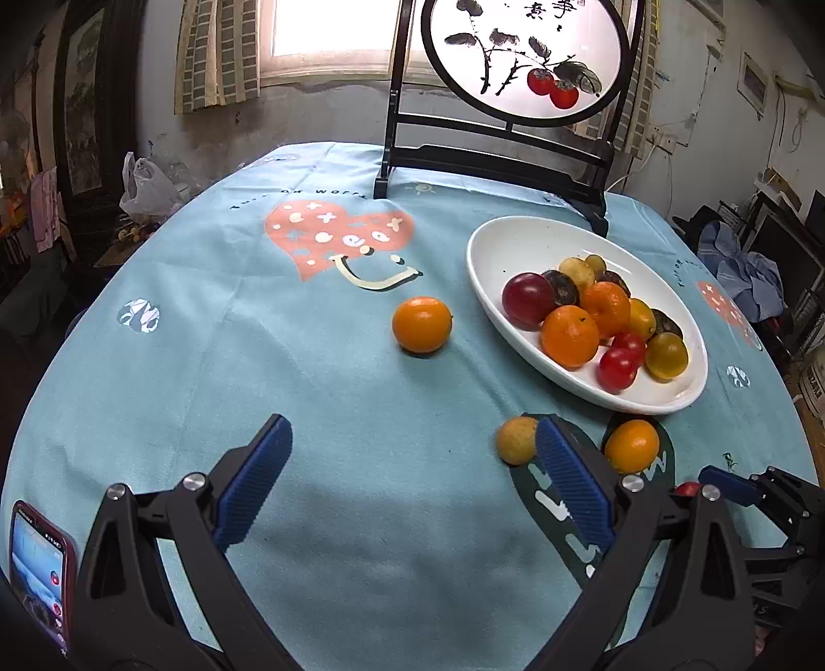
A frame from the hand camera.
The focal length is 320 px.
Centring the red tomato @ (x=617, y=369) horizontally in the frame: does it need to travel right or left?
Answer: left
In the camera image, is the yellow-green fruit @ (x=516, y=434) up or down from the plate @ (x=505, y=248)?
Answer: down
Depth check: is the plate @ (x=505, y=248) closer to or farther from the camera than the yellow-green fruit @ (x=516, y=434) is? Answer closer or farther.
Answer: farther
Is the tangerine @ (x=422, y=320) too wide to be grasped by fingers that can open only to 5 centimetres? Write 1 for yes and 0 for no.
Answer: 0
